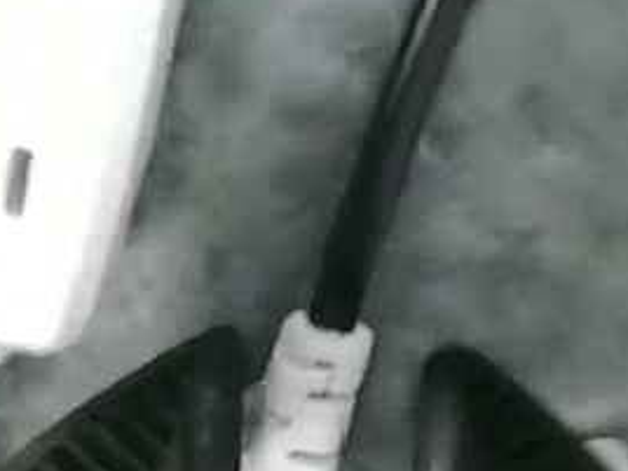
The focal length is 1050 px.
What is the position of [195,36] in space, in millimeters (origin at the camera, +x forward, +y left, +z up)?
(104, 12, 20)

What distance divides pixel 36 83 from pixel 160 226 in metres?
0.03

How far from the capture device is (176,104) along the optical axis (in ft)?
0.35

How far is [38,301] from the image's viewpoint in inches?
3.71

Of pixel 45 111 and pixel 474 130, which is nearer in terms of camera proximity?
pixel 45 111

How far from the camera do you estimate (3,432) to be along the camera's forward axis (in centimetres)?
12.6

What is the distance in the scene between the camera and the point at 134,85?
0.09 metres

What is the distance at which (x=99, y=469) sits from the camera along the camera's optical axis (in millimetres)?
101

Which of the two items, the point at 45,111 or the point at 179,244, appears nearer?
the point at 45,111

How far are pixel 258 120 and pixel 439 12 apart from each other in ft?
0.07

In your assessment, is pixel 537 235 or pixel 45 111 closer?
pixel 45 111

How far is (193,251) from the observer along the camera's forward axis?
0.12m

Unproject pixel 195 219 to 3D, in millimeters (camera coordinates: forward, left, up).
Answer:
(113, 13, 2)

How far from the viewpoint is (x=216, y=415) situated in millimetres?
109

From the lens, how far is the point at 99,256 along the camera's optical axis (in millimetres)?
95

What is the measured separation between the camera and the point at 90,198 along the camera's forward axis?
89 millimetres

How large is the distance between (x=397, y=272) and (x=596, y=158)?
0.080 ft

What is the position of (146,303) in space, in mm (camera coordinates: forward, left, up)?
(118, 19, -8)

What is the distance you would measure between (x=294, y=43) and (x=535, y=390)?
0.05 meters

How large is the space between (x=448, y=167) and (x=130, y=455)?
0.04m
